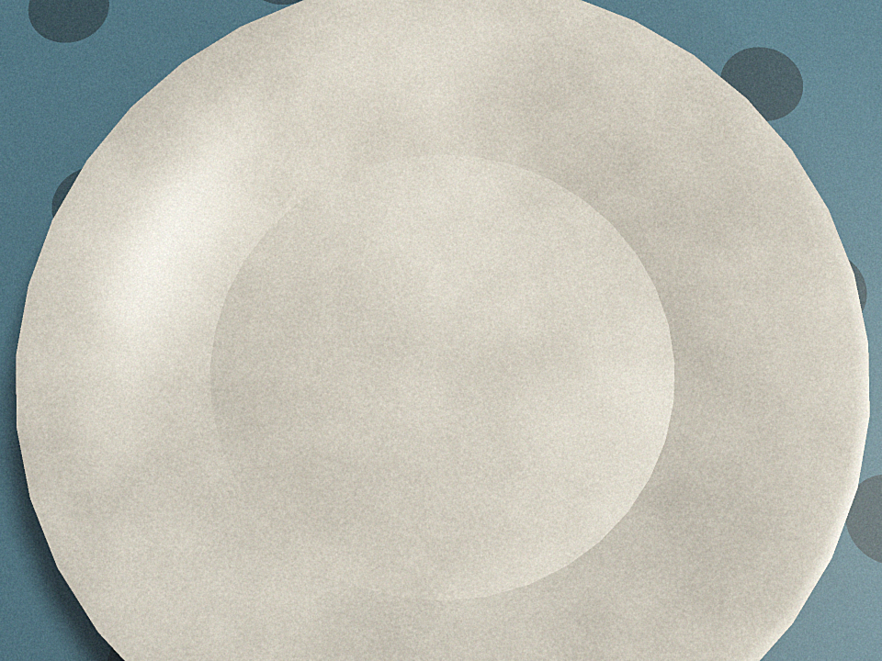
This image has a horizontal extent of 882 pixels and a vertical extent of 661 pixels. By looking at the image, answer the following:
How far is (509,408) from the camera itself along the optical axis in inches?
12.14

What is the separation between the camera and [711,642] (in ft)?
0.925

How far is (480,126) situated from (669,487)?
0.308ft

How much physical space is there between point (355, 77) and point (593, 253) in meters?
0.069

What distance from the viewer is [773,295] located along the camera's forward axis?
307 millimetres

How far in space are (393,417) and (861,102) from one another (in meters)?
0.136

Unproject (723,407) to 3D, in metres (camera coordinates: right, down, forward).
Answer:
(0.061, 0.017, 0.303)

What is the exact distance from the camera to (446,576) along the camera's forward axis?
11.70 inches

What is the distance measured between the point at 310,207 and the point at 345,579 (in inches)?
3.39

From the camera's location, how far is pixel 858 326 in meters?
0.300

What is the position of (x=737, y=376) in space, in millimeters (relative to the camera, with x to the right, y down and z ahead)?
(64, 10, 304)

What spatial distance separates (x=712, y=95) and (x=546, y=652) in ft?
0.426

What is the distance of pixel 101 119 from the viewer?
33.5 cm

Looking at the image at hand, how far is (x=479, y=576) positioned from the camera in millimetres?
297

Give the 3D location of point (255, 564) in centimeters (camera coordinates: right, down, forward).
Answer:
(-3.9, 4.9, 29.5)

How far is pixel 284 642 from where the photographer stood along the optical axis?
0.286 meters

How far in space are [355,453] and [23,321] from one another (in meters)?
0.077

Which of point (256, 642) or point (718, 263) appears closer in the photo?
point (256, 642)

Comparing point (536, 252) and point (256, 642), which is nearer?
point (256, 642)

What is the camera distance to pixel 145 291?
0.310 meters
